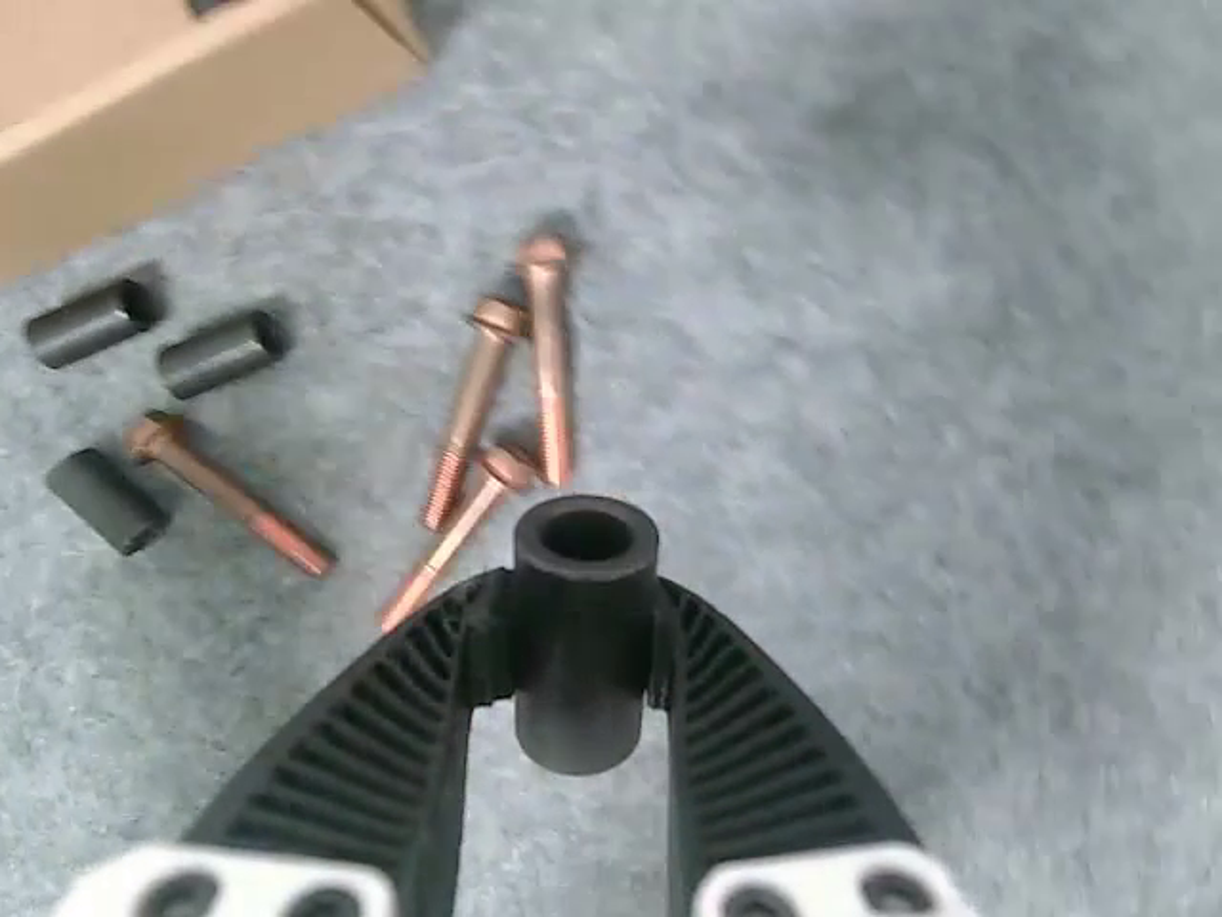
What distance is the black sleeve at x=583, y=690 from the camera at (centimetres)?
Roughly 12.0 cm.
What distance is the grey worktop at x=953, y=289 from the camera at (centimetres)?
Roughly 25.1 cm.
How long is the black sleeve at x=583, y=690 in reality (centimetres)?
Maybe 4.2 cm.
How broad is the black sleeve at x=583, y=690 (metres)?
About 0.019 m across.
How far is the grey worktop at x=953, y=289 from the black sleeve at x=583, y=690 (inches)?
About 7.3 in.
